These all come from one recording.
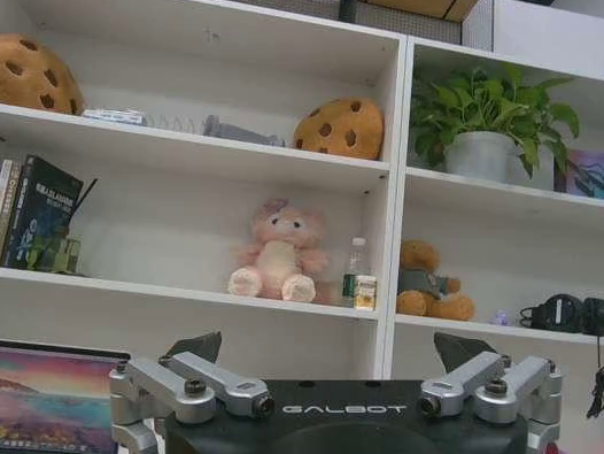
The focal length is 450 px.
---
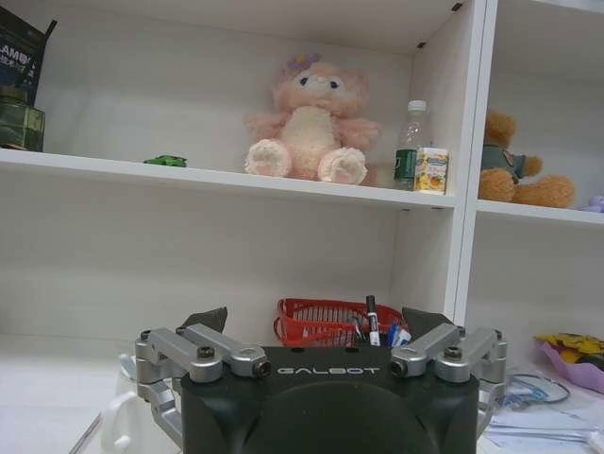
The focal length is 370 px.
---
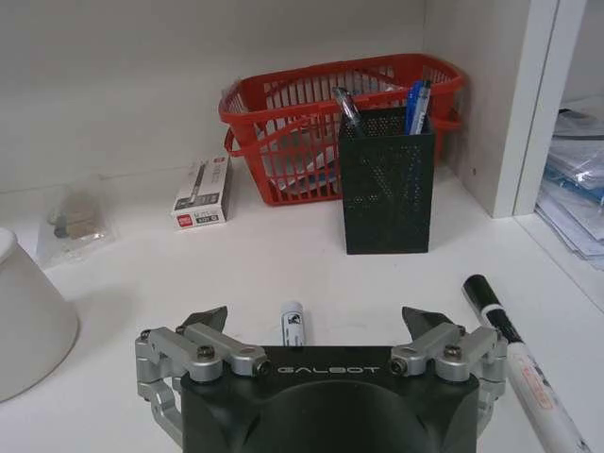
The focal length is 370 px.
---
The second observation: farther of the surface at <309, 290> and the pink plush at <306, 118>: the surface at <309, 290>
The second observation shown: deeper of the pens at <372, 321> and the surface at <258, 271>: the surface at <258, 271>
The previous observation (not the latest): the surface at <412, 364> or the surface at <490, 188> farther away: the surface at <490, 188>
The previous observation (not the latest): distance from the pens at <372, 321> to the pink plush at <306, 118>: 37.3 cm
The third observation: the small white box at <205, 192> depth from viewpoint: 43.4 cm
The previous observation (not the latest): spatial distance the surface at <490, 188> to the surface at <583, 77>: 48.1 cm
